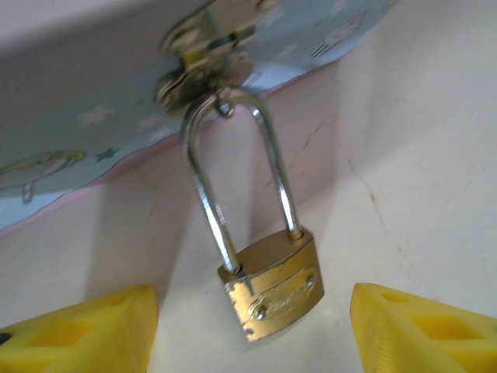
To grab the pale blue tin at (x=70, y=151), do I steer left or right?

left

